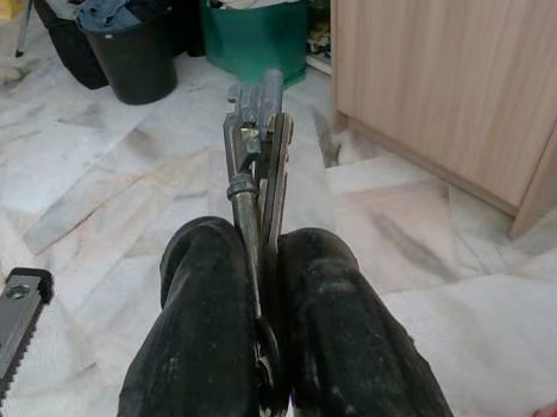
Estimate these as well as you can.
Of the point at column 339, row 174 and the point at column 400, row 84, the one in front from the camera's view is the point at column 400, row 84.
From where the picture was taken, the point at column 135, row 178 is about 1.40 m away.
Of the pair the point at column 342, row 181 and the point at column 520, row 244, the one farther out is the point at column 342, row 181.
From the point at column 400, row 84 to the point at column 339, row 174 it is 0.29 m.
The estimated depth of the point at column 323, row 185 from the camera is 1.30 m.
